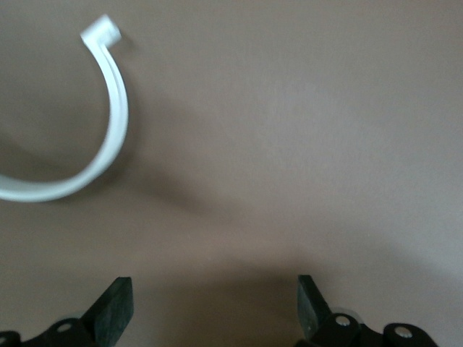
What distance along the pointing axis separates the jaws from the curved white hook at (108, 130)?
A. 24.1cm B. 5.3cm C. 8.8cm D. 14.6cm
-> C.
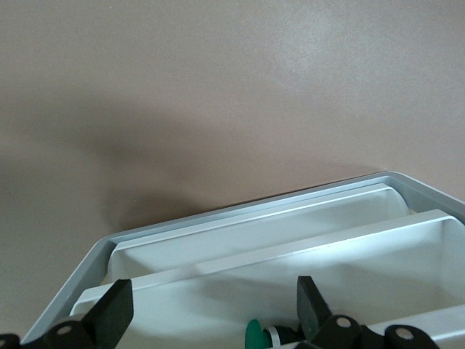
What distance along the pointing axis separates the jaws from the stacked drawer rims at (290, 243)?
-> 2.1cm
